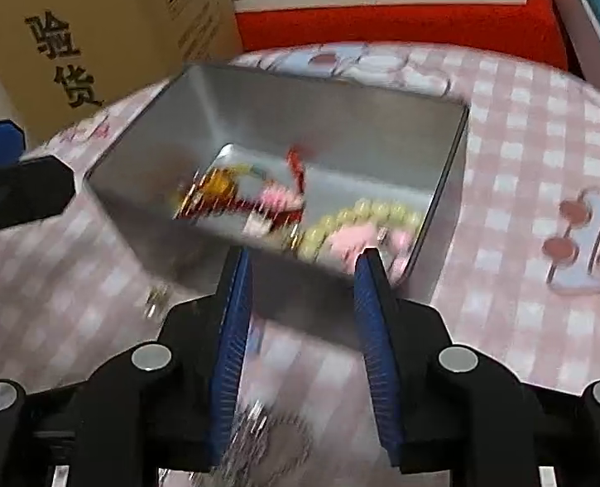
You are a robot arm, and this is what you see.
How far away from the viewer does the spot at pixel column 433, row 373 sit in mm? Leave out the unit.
82
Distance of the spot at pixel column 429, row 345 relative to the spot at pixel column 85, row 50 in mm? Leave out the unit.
900
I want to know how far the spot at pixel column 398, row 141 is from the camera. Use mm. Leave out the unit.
230
